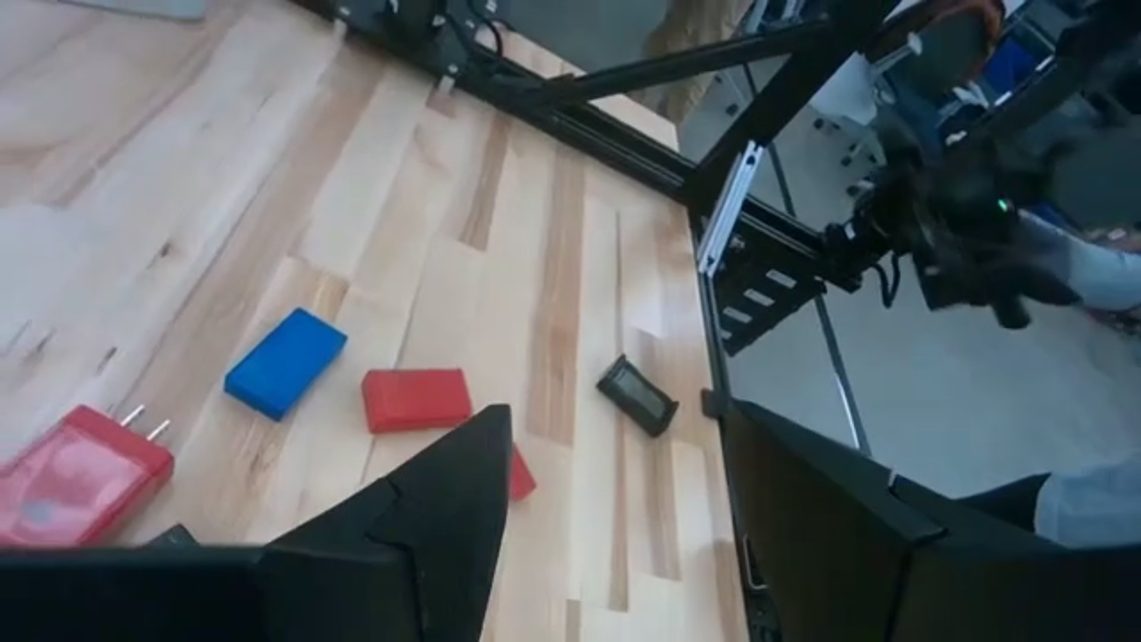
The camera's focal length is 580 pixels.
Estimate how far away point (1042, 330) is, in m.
4.036
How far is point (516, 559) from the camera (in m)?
0.338
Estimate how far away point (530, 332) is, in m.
0.449
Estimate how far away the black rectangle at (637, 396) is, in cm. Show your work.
Actual span ≈ 6.5 cm
Edges: (607, 369), (669, 425)
Span in the image = √((669 − 607)² + (425 − 369)²) = 84 px
Depth = focal length × actual span ÷ span in the image = 580 × 6.5 ÷ 84 = 44.9 cm
